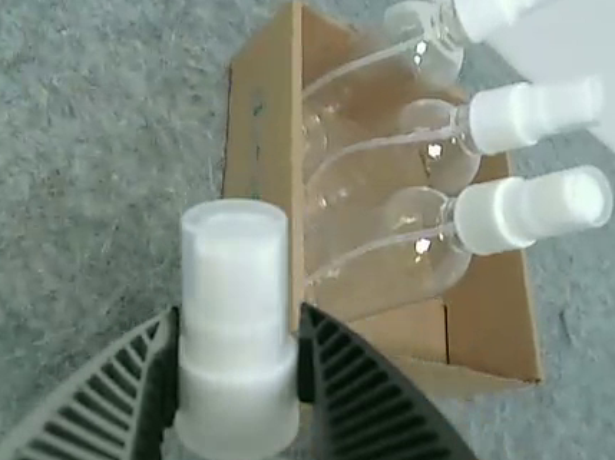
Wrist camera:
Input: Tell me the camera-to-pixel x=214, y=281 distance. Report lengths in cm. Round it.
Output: It's roughly 12 cm from the lens.
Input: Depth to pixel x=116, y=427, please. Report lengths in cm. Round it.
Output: Maybe 10 cm.
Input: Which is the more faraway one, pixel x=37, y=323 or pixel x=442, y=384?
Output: Pixel x=442, y=384, I'd say.
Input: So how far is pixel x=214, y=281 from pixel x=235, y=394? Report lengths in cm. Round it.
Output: Looks like 2 cm.
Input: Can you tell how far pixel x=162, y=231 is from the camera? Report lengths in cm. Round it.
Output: Somewhere near 24 cm.
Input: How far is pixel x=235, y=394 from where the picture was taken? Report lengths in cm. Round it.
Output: Pixel x=235, y=394 sits about 12 cm away.
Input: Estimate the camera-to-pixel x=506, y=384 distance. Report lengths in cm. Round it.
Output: Maybe 26 cm.
